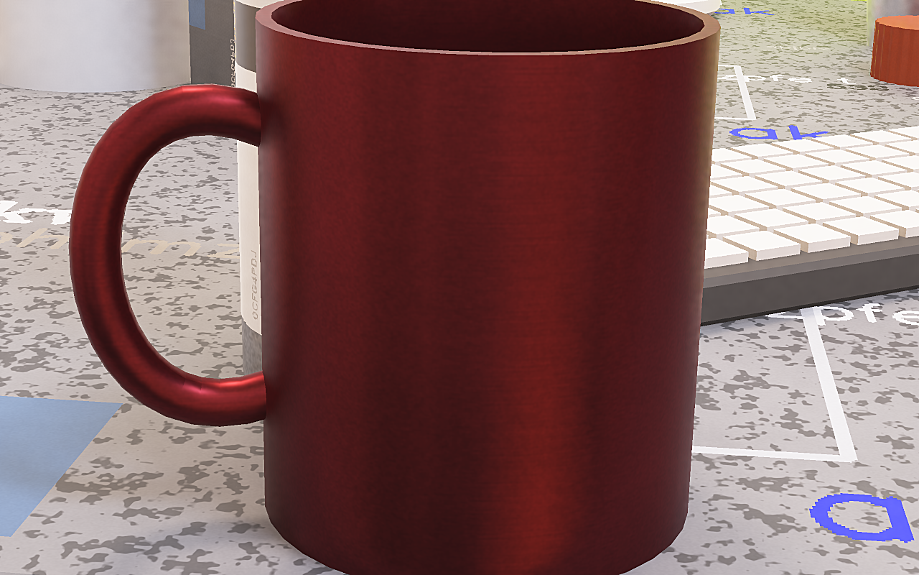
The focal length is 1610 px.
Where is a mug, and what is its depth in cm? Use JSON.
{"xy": [450, 277], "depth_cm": 28.1}
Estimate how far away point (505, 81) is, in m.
0.271
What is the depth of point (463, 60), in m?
0.270
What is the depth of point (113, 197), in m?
0.305
